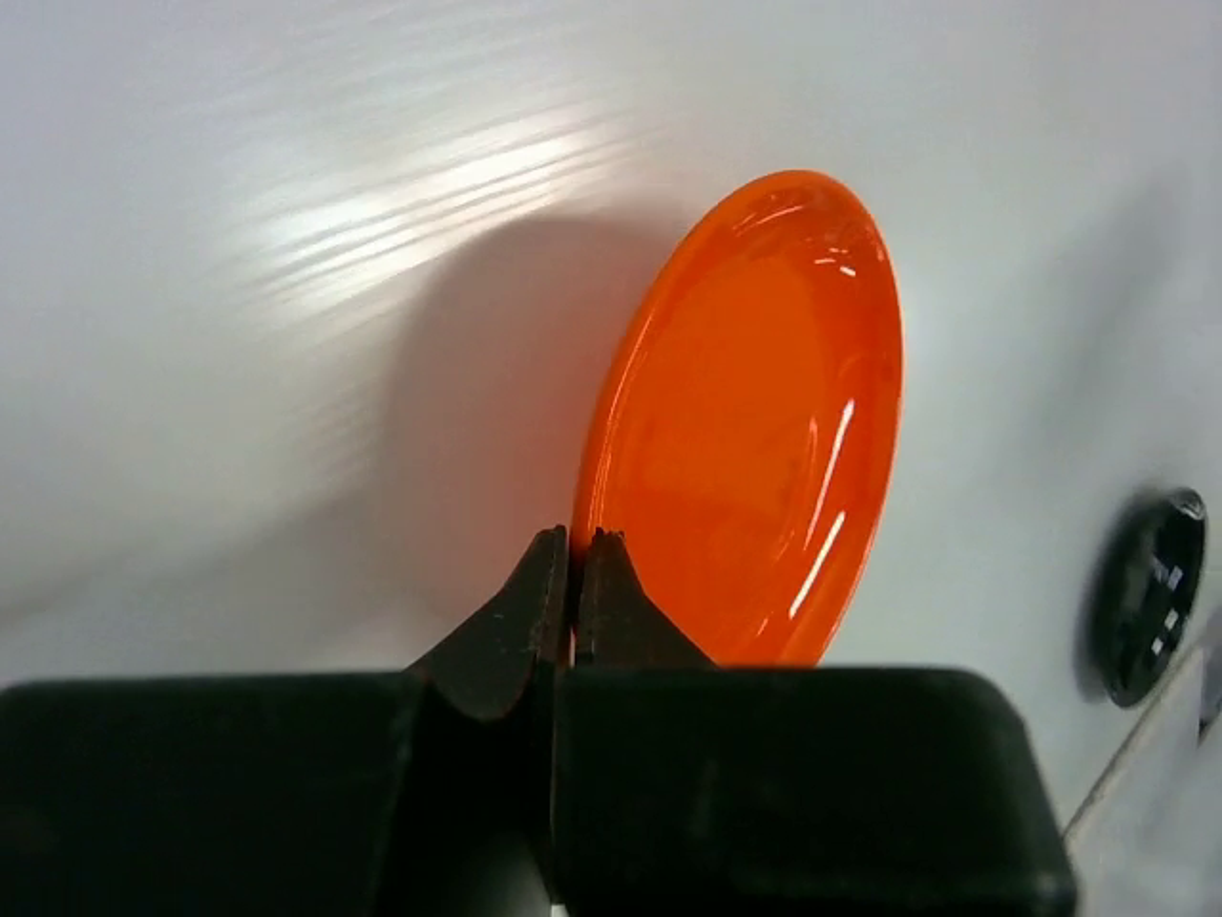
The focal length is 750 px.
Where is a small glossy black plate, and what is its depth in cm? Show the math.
Location: (1152, 593)
Edges: (1108, 696), (1178, 488)
Size in pixels = √((1178 − 1108)² + (696 − 488)²) = 219 px
True size ≈ 14.2 cm
Distance from the camera = focal length × true size ÷ size in pixels = 750 × 14.2 ÷ 219 = 48.6 cm
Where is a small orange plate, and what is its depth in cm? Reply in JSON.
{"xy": [764, 411], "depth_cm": 20.4}
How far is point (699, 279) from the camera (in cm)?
17.3
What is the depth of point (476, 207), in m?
0.175
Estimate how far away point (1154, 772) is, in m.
0.605
